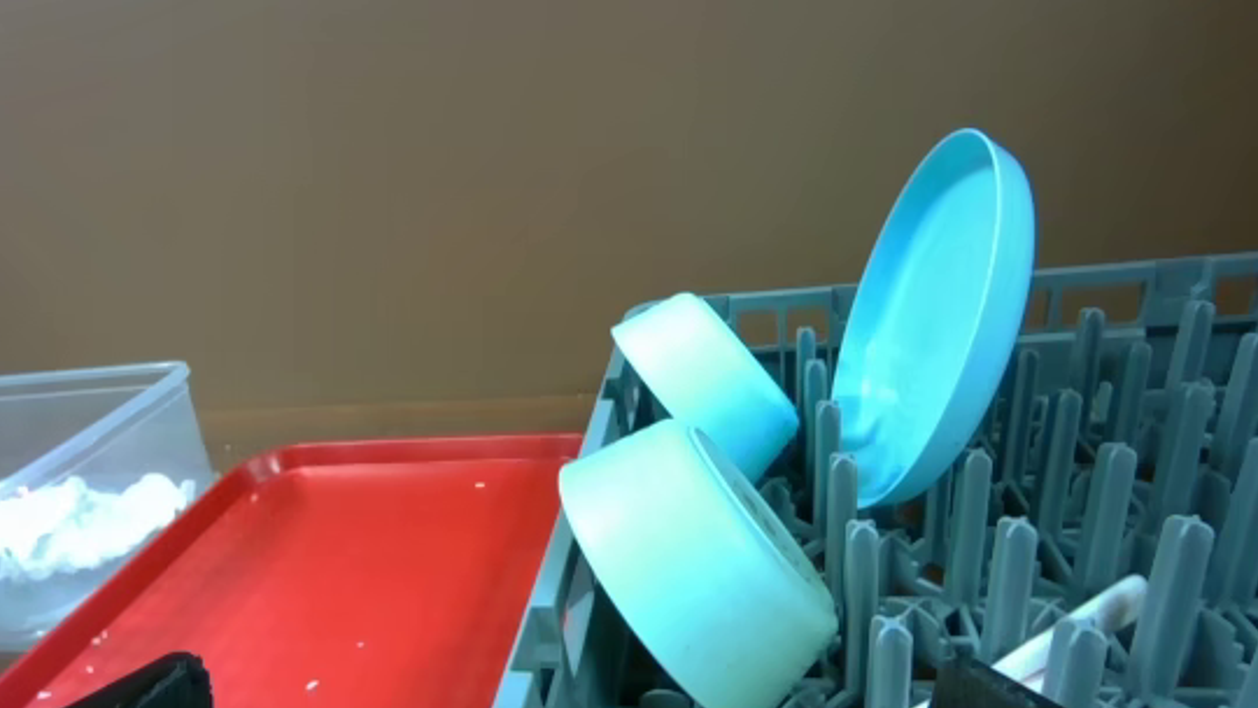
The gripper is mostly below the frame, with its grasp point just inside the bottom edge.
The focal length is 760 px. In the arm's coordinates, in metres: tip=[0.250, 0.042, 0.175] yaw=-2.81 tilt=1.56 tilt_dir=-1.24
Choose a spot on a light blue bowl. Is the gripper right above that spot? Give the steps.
Light blue bowl: at (942, 292)
Spot straight below the gripper: below the picture
Error right in the picture ≈ 0.184 m
Error up in the picture ≈ 0.312 m
Picture right, in the arm's axes = (cos(yaw), sin(yaw)) = (cos(-2.81), sin(-2.81)) = (-0.946, -0.326)
Picture up, in the arm's axes = (-sin(yaw), cos(yaw)) = (0.326, -0.946)
Move = error right * picture right + error up * picture up = 0.184 * (-0.946, -0.326) + 0.312 * (0.326, -0.946) = (-0.072, -0.355) m
Goal = tip + move = (0.250, 0.042) + (-0.072, -0.355) = (0.178, -0.313) m
Length of the move = sqrt((-0.072)^2 + (-0.355)^2) = 0.362 m
Lined up (within 0.02 m)? 0.362 >= 0.02, so no
